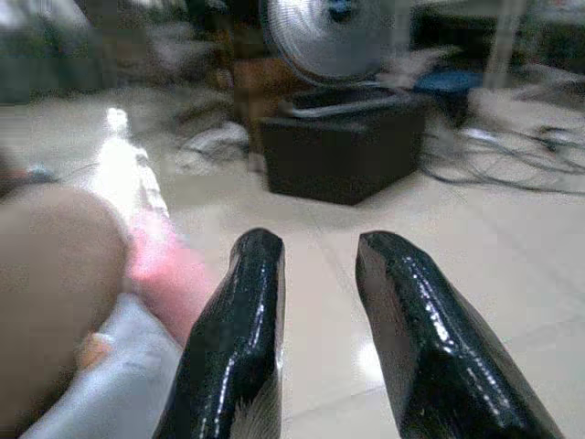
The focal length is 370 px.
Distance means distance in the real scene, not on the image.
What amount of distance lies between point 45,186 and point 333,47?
2.859 ft

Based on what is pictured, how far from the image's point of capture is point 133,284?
2.086 feet

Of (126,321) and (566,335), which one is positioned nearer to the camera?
(126,321)

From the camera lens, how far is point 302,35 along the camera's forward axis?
3.607 feet

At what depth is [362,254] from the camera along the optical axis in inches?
3.81

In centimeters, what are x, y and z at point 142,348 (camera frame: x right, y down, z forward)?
(-24.1, 21.1, 59.4)

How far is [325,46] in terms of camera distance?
1108 millimetres

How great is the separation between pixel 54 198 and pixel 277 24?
2.509ft

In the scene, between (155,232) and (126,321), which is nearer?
(126,321)

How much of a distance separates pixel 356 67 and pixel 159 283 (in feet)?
2.844

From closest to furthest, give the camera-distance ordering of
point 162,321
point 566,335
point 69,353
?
point 69,353
point 162,321
point 566,335

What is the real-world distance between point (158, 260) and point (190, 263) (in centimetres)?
11.3

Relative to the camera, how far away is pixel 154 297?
65.6 cm

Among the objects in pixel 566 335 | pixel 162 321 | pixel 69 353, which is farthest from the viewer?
pixel 566 335

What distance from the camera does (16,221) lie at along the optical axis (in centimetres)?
74.9

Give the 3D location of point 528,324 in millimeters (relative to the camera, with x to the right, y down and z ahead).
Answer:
(559, 254, 878)

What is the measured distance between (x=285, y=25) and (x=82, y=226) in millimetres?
788

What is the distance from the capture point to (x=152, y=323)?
2.113 ft

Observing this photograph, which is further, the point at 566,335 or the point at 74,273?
the point at 566,335

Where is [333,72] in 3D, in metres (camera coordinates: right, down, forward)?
(0.124, -0.444, 1.141)

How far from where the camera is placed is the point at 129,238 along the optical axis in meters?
0.751

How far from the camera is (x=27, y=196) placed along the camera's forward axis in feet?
2.775

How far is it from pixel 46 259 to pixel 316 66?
879 millimetres
